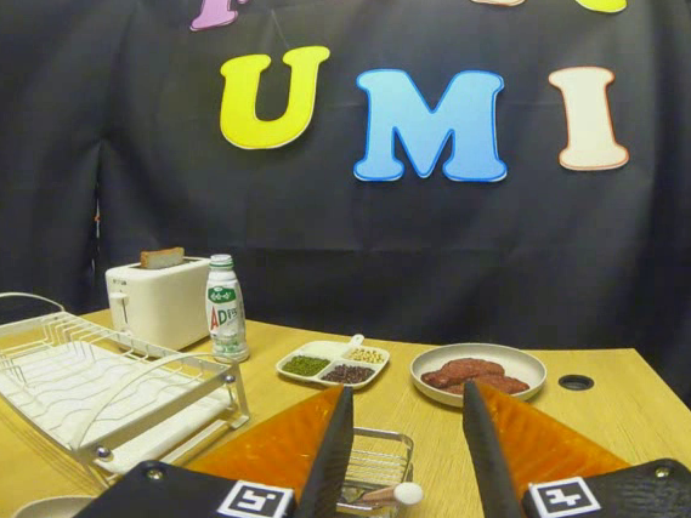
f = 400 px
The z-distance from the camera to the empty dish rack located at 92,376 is 48.3 cm.
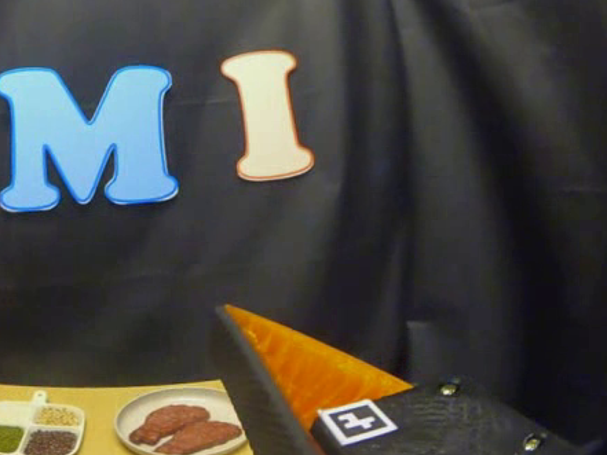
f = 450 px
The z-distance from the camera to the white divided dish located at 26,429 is 49.7 cm.
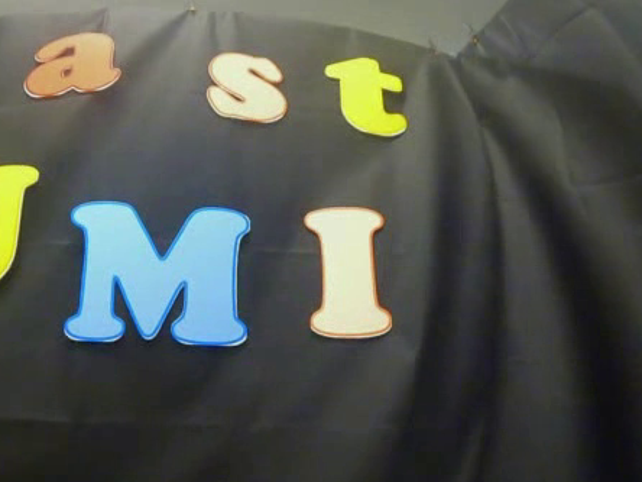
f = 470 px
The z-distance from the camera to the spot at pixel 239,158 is 92.5 cm.
